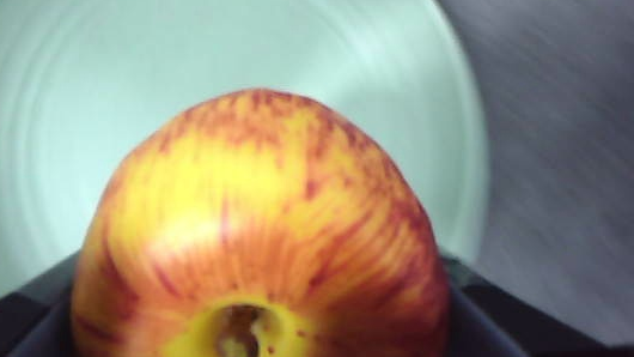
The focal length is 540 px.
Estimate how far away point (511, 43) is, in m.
0.21
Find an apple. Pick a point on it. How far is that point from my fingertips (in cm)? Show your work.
Where the fingertips would meet: at (260, 242), depth ≈ 13.4 cm
Apple: at (260, 248), depth ≈ 7.7 cm
Forward = object depth - fingertip depth = 7.7 - 13.4 = -5.7 cm
Right of the fingertips ≈ 0.0 cm
Down from the fingertips ≈ -1.0 cm
Straight-line distance = sqrt(forward^2 + right^2 + down^2) = sqrt((-5.7)^2 + 0.0^2 + (-1.0)^2) = 5.8 cm
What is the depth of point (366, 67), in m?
0.21
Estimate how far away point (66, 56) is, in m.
0.23
